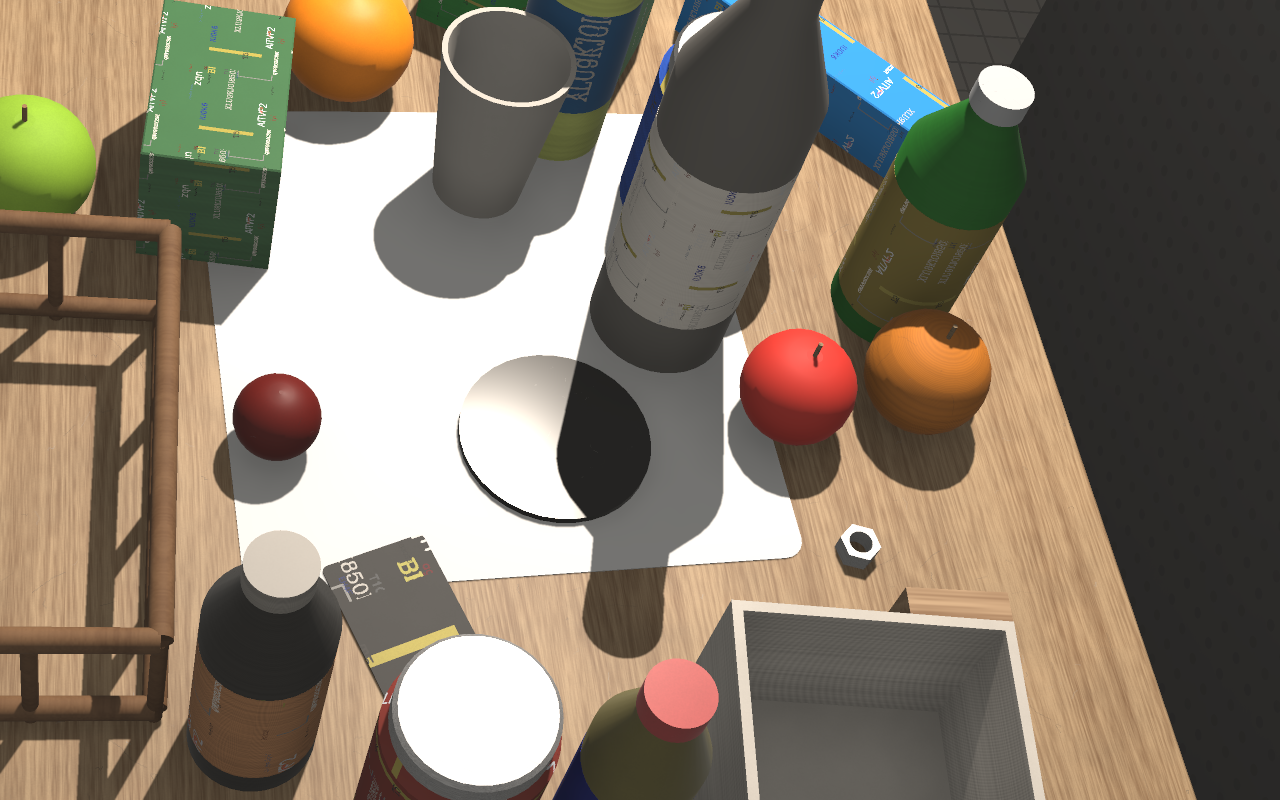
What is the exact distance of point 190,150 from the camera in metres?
0.948

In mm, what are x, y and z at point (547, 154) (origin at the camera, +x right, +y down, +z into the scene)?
(-53, -141, 1105)

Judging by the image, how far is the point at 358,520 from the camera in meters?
0.944

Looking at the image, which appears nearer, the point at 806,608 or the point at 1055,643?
the point at 806,608

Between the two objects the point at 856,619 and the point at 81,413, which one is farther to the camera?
the point at 81,413

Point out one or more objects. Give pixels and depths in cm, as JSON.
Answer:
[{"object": "bottle", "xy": [648, 740], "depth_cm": 75.7}]

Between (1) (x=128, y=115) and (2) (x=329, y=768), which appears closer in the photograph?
(2) (x=329, y=768)

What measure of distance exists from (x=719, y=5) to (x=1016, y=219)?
54.1 cm

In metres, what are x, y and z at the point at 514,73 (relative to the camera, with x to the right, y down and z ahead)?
(-0.068, -0.178, 1.053)

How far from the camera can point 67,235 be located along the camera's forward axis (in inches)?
35.96

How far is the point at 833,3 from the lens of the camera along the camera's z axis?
1247mm

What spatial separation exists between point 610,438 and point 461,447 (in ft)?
0.259

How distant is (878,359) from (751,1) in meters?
0.236

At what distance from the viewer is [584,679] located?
36.41 inches

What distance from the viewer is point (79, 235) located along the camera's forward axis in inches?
35.99

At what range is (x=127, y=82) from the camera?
1.068m

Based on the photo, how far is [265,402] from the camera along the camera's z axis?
92.1cm

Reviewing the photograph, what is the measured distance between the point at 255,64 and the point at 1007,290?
0.453m
